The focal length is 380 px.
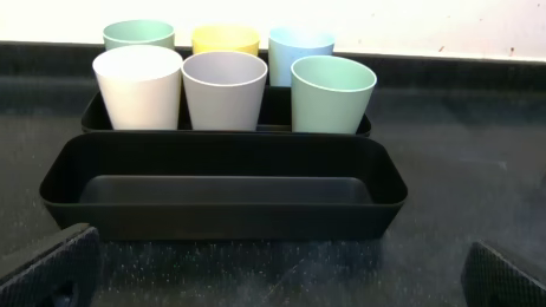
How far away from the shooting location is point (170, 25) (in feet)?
1.357

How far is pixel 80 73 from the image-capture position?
0.481 metres

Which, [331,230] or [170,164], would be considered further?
[170,164]

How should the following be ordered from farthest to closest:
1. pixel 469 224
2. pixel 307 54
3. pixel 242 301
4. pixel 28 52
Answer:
pixel 28 52, pixel 307 54, pixel 469 224, pixel 242 301

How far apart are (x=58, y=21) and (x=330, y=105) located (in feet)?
1.158

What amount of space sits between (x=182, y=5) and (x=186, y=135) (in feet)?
0.658

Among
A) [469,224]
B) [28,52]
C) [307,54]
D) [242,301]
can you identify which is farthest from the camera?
[28,52]

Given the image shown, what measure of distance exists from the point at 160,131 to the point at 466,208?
10.68 inches

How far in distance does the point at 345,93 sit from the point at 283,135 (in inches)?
2.44

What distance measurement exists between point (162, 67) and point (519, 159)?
14.95 inches

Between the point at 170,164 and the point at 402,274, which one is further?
the point at 170,164

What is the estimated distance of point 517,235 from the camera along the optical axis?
1.037ft

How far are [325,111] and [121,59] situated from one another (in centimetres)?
19.3

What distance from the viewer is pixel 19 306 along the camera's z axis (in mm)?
76

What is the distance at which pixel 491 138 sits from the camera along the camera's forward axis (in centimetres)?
44.3

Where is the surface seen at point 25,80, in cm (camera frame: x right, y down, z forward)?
(-31.5, -9.2, 47.2)

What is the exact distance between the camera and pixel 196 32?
0.406 m

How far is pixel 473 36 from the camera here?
49.5 cm

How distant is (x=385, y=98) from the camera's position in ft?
1.650

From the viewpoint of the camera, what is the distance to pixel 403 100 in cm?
50.1

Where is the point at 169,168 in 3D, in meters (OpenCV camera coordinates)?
(-0.091, 0.013, 0.336)

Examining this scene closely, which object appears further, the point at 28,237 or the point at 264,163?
the point at 264,163

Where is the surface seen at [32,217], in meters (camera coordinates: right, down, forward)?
(-0.186, 0.050, 0.292)
